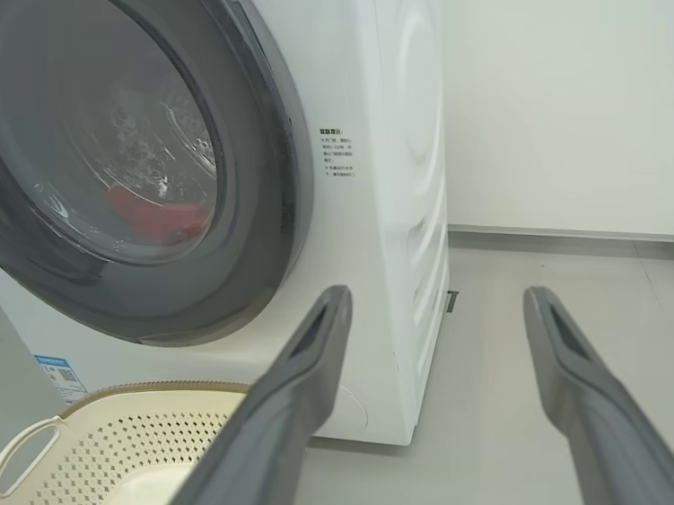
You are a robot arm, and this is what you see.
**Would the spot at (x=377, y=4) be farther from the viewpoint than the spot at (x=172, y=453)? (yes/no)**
No

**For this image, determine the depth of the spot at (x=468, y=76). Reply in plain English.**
The z-distance from the camera to the spot at (x=468, y=76) is 88.6 centimeters.

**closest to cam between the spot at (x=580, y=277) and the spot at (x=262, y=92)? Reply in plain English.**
Looking at the spot at (x=580, y=277) and the spot at (x=262, y=92), what sits nearer the lens is the spot at (x=262, y=92).

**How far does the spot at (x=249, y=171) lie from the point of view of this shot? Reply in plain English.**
From the look of it, the spot at (x=249, y=171) is 42.5 centimeters from the camera.

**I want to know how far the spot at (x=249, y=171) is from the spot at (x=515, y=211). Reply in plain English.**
Between the spot at (x=249, y=171) and the spot at (x=515, y=211), the distance is 73.4 centimeters.

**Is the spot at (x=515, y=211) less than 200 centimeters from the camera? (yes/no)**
Yes

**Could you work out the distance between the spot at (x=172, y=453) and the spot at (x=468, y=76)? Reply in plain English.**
The estimated distance from the spot at (x=468, y=76) to the spot at (x=172, y=453) is 84.5 centimeters.

